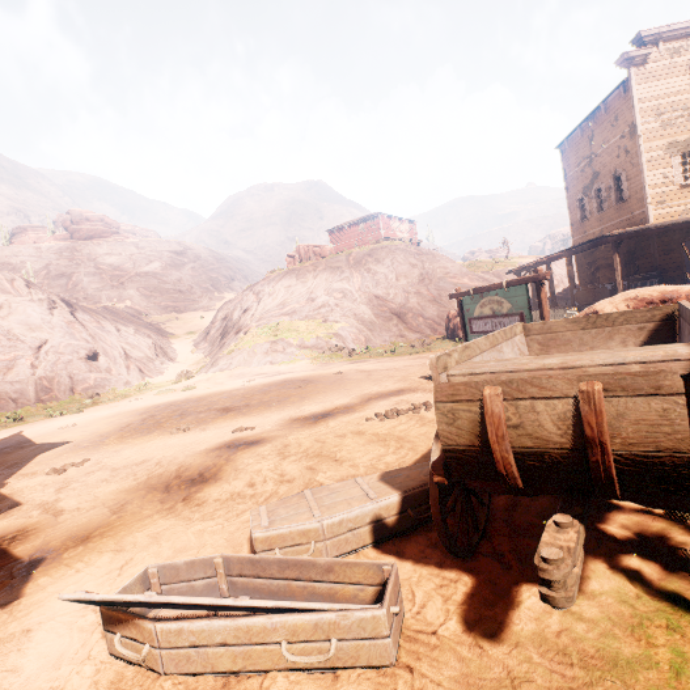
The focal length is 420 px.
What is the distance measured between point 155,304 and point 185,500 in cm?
5566

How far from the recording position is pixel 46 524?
225 inches

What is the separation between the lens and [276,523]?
3.60 m

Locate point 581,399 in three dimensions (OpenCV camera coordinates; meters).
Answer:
(1.10, 0.26, 1.92)

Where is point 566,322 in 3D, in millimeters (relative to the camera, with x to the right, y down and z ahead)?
(2556, -254, 4778)

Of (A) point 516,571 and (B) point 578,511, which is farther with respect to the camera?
(A) point 516,571

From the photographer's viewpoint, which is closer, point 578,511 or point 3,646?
point 578,511

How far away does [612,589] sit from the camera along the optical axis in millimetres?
2655

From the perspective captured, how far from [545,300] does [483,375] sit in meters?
5.54

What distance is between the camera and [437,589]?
9.69ft

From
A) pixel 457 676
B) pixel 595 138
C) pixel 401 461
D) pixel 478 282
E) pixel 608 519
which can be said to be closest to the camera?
pixel 457 676

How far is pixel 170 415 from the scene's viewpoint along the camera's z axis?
13.6 m

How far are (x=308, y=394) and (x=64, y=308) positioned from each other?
26.2 metres

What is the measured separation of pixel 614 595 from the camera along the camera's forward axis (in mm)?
2604

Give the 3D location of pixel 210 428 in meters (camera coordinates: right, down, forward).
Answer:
(-3.28, 2.05, 10.31)

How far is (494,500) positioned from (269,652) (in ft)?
8.26

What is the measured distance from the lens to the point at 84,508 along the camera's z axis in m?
6.06

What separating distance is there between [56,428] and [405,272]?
2489cm

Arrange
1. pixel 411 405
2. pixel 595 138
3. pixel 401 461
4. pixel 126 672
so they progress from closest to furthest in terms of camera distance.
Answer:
pixel 126 672 → pixel 401 461 → pixel 411 405 → pixel 595 138

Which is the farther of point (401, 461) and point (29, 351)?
point (29, 351)

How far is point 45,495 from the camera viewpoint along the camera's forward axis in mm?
7063

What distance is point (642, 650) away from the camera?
86.4 inches

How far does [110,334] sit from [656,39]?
3673 cm
